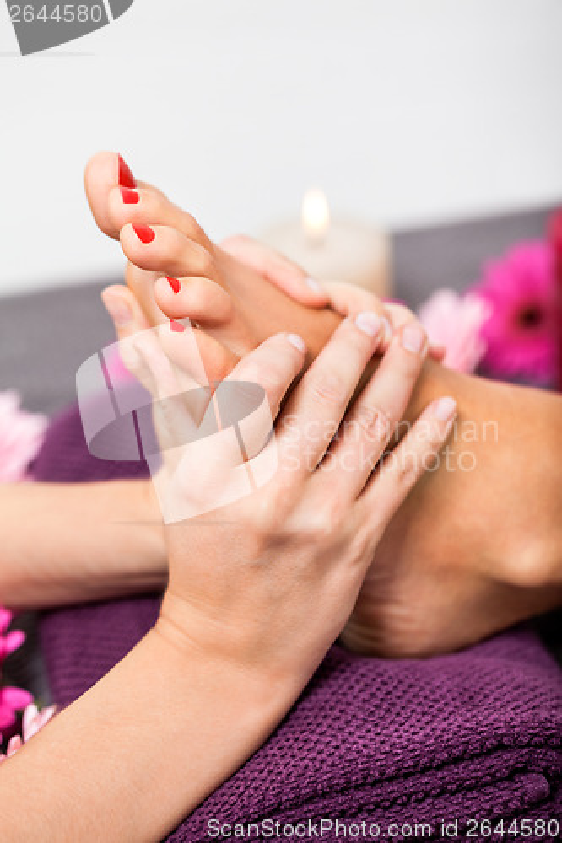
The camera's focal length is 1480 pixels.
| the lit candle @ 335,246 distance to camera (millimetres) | 874 |
